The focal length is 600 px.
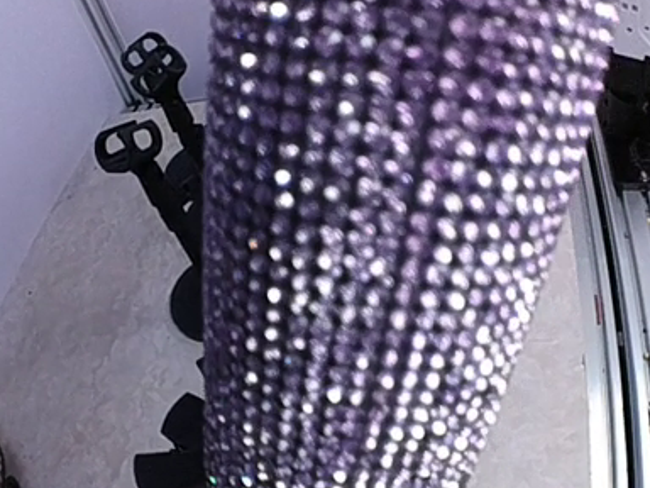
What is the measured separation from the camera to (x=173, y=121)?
591 mm

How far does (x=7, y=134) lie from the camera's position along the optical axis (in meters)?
0.737

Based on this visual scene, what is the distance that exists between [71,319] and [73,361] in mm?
63

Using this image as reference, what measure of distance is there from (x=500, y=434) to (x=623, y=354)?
0.457 feet

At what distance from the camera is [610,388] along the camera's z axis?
0.467 m

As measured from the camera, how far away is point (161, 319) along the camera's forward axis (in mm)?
636

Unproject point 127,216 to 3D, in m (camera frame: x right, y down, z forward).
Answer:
(-0.263, -0.040, 0.772)

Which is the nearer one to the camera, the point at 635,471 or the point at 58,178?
the point at 635,471

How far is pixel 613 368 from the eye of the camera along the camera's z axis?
1.568 ft

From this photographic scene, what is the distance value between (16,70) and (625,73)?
2.546ft

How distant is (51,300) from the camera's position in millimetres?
698

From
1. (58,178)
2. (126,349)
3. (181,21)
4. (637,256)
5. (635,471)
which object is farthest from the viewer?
(181,21)

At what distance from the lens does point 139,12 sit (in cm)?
91.0

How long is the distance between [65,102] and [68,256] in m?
0.266

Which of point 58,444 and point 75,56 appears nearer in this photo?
point 58,444

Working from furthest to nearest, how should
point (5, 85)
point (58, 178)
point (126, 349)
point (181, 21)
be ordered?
1. point (181, 21)
2. point (58, 178)
3. point (5, 85)
4. point (126, 349)

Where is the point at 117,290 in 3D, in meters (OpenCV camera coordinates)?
(-0.246, 0.052, 0.681)

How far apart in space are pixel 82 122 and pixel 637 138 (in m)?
0.799

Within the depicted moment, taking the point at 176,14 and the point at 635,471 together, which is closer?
the point at 635,471

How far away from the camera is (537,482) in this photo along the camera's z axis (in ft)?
1.408

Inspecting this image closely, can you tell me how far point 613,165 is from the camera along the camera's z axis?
2.074 ft

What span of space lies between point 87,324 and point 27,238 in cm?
21.5

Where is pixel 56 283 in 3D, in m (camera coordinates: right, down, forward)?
(-0.345, 0.046, 0.717)
